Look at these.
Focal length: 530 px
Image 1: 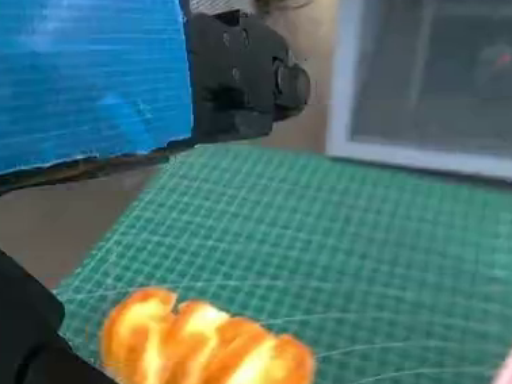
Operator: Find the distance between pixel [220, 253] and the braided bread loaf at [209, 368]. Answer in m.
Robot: 0.123
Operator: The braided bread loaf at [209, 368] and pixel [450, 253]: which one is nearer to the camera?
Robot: braided bread loaf at [209, 368]
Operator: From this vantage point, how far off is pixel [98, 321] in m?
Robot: 0.315
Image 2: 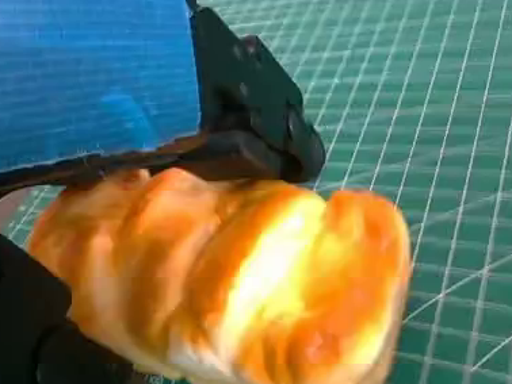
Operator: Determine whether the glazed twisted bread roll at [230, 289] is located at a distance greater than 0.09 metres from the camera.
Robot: Yes.
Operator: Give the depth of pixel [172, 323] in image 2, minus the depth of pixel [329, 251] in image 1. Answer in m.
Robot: -0.237
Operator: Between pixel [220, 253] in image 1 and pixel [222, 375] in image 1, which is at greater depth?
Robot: pixel [220, 253] in image 1
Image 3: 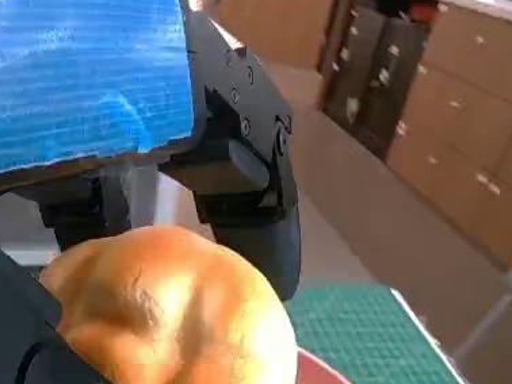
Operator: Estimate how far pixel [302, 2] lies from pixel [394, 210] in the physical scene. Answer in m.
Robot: 1.720
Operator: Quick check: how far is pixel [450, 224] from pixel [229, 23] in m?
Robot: 2.097
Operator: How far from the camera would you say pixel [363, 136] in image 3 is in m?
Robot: 3.134
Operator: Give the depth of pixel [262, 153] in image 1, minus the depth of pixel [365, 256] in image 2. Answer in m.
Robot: 0.329
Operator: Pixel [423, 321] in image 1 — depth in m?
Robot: 0.318
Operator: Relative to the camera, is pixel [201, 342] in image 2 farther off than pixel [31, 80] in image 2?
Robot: Yes.
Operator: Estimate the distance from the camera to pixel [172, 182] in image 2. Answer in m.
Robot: 0.147
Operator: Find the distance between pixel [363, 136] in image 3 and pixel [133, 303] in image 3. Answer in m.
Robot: 3.107
